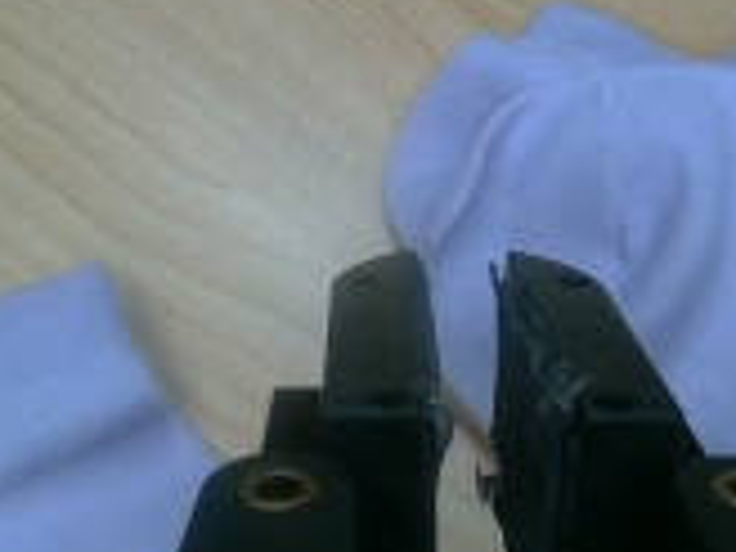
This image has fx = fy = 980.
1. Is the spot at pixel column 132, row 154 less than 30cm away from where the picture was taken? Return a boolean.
True
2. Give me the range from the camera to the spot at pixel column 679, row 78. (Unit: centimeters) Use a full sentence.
The range from the camera to the spot at pixel column 679, row 78 is 17.2cm.
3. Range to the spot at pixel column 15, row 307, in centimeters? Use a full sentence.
The spot at pixel column 15, row 307 has a depth from the camera of 16.2cm.
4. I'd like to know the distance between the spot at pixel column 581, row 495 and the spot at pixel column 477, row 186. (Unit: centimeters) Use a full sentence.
Measured point to point, the spot at pixel column 581, row 495 and the spot at pixel column 477, row 186 are 10.7cm apart.
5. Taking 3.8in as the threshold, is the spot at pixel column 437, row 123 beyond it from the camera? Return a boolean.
True
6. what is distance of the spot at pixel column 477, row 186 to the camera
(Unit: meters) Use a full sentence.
Seen from the camera, the spot at pixel column 477, row 186 lies at a depth of 0.173m.
